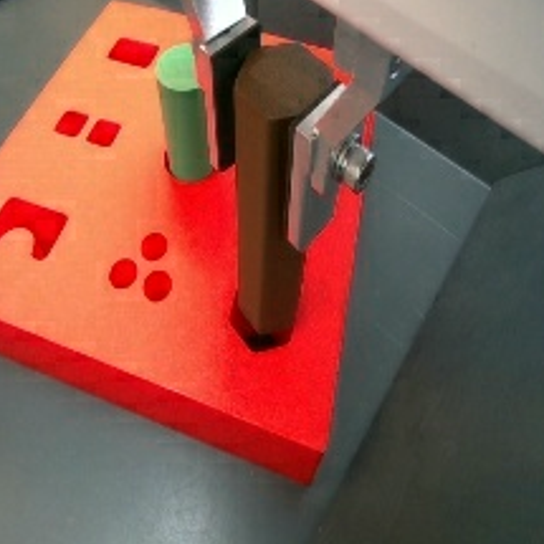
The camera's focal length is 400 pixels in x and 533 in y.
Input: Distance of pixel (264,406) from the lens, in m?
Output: about 0.183 m
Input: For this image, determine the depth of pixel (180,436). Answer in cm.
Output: about 22.3 cm
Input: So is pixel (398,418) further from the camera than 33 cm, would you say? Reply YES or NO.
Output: NO
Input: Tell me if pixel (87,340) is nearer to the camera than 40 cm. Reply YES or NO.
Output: YES
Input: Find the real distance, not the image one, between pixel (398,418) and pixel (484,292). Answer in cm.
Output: about 8.1 cm
